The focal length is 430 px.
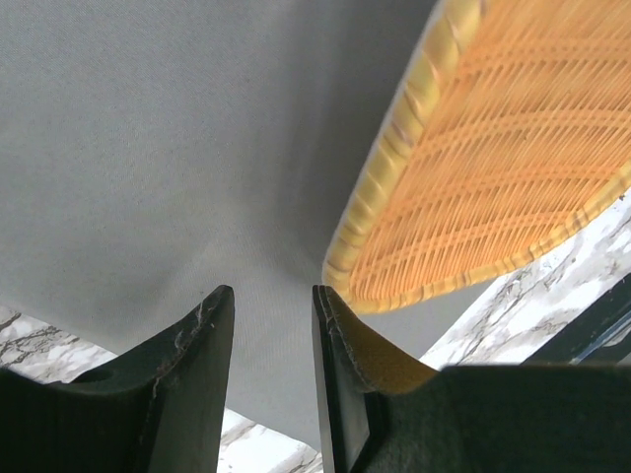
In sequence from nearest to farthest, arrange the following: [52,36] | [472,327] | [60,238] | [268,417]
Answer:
[52,36], [60,238], [268,417], [472,327]

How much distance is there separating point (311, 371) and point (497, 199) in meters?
0.149

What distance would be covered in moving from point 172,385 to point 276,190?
0.133 meters

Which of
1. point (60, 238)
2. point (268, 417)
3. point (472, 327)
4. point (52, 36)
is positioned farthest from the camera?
point (472, 327)

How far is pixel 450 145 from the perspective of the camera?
0.180 m

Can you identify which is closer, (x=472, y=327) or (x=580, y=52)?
(x=580, y=52)

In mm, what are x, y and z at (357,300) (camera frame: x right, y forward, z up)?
(18, 192, -28)

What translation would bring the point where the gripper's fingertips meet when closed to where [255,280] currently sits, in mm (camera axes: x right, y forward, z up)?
(-16, 67, -2)

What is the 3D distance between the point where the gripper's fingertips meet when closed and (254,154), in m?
0.063

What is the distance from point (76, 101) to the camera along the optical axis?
5.67 inches

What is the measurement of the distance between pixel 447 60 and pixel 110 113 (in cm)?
11.8

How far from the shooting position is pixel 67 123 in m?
0.147

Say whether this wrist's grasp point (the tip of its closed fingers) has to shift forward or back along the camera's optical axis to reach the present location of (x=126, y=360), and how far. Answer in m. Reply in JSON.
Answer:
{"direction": "back", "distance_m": 0.067}

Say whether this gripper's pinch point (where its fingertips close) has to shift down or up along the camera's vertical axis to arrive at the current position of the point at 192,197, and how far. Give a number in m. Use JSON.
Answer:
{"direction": "up", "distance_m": 0.037}

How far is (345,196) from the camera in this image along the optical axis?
0.684 feet

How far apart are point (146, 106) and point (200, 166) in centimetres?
3.1

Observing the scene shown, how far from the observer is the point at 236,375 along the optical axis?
0.242m

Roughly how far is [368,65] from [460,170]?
61 mm

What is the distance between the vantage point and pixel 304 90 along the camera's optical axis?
174mm

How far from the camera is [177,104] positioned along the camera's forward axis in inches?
6.14

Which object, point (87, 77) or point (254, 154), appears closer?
point (87, 77)

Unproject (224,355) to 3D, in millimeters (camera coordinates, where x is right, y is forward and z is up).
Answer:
(-26, 121, -34)

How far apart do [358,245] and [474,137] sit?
0.227ft

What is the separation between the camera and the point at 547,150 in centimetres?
20.6

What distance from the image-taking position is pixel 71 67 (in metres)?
0.138

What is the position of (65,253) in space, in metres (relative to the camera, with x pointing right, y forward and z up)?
(-0.105, 0.173, -0.007)

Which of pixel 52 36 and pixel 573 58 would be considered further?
pixel 573 58
